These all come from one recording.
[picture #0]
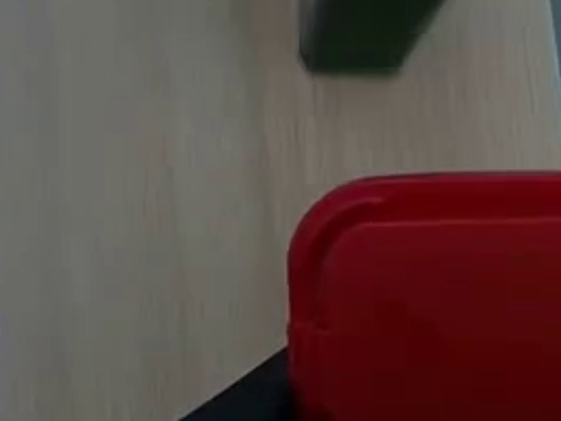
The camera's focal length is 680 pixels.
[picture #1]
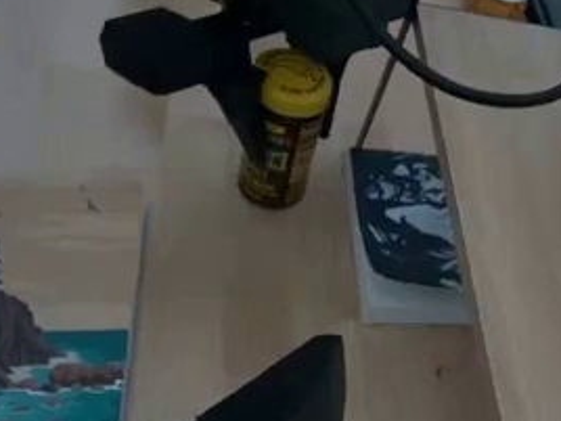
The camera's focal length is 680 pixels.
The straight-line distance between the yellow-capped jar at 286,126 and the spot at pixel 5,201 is 178 mm.
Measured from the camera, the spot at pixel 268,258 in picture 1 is 469 mm away.
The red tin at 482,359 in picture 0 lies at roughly 76 mm from the camera.
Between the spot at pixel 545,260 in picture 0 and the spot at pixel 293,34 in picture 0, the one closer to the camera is the spot at pixel 545,260 in picture 0.
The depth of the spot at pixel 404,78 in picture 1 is 588 mm.
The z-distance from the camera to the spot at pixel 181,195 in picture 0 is 196 mm.
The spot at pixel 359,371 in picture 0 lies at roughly 79 mm from the camera.
